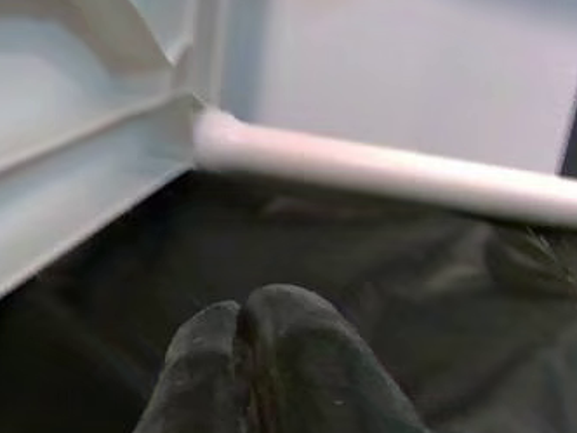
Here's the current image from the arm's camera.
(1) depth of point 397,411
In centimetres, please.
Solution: 7cm.
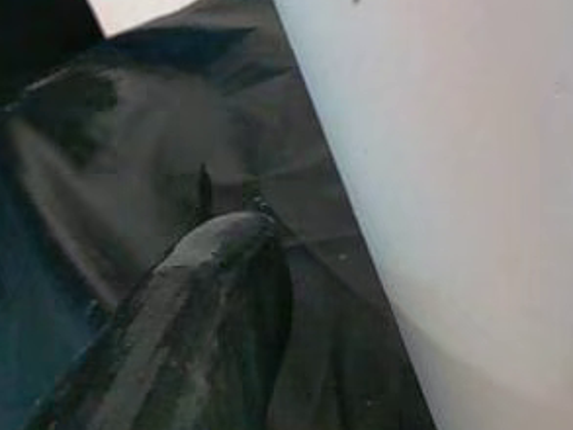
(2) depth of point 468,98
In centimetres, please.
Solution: 7cm.
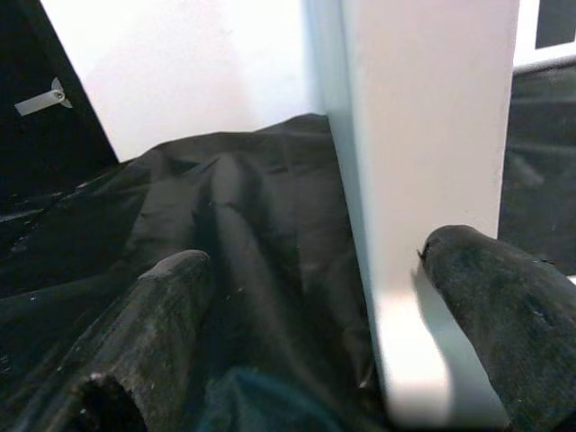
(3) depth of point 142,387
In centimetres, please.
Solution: 6cm.
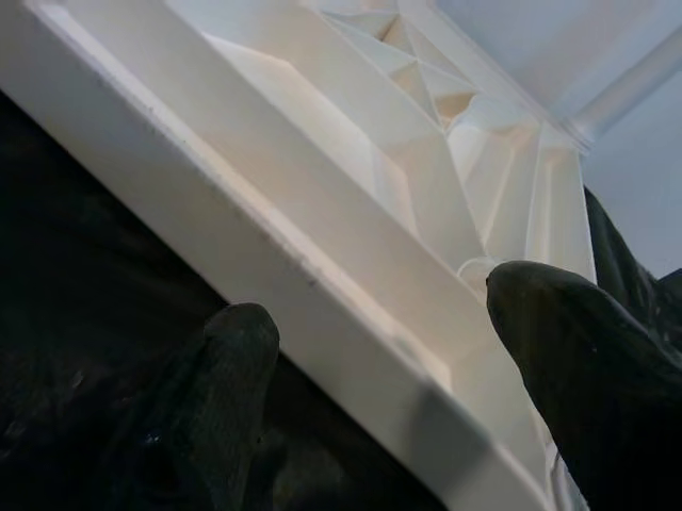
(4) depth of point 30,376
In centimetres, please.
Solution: 10cm.
